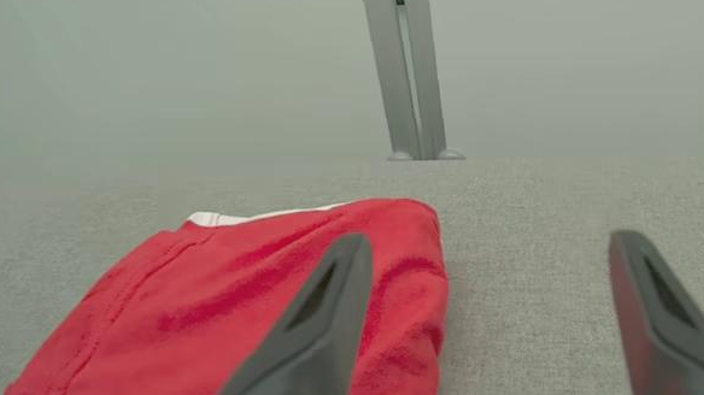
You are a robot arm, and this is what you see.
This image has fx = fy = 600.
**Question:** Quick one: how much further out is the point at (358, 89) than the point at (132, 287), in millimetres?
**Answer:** 524

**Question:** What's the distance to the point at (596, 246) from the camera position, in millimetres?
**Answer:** 326

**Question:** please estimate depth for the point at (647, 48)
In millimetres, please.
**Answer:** 659

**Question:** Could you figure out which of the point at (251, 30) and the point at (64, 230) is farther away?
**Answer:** point at (251, 30)

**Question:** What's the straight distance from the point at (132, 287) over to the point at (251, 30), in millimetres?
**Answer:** 588

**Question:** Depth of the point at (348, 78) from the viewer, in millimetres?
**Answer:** 801

